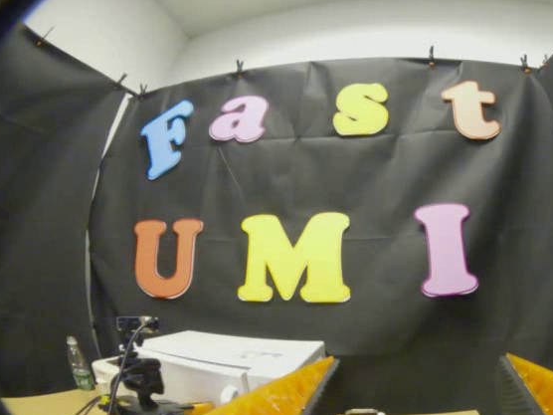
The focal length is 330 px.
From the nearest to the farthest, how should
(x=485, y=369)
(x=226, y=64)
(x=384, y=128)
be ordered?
(x=485, y=369)
(x=384, y=128)
(x=226, y=64)

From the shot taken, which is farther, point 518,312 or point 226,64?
point 226,64

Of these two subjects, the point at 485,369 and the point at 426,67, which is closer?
the point at 485,369

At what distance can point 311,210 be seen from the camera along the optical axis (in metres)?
1.044

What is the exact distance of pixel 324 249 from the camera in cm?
99.4

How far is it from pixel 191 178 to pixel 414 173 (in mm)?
807

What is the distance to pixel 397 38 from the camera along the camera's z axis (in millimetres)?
1235

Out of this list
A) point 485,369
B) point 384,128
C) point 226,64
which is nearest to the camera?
point 485,369

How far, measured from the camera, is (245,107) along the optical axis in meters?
1.255

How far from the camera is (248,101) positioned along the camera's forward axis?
1260mm

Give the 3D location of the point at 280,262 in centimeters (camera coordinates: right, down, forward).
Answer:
(1.2, 19.2, 103.3)

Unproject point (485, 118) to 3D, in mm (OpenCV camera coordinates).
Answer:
(662, -375, 912)

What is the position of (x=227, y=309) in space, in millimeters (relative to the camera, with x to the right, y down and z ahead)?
(-185, 371, 1066)

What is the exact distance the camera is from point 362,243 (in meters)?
0.954

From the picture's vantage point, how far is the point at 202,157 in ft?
4.105

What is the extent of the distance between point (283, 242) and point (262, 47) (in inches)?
43.89

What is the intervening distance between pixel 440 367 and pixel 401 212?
552mm

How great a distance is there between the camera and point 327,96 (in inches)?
45.18

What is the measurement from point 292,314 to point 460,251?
56.0cm

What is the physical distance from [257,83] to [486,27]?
1.080 m

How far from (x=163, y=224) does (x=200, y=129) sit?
0.434 metres

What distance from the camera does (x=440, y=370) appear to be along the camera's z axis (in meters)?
0.753

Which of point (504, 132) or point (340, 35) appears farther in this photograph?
point (340, 35)
